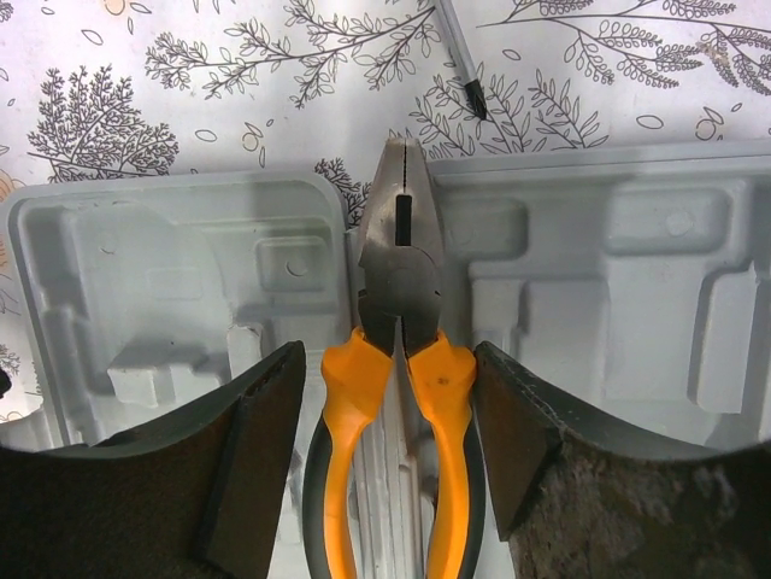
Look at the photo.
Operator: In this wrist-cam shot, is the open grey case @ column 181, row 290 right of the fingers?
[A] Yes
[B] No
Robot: B
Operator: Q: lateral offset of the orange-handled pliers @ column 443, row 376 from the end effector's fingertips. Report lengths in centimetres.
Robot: Right 1.5 centimetres
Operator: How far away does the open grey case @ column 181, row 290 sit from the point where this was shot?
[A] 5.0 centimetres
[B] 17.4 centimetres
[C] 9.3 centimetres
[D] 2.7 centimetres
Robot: B
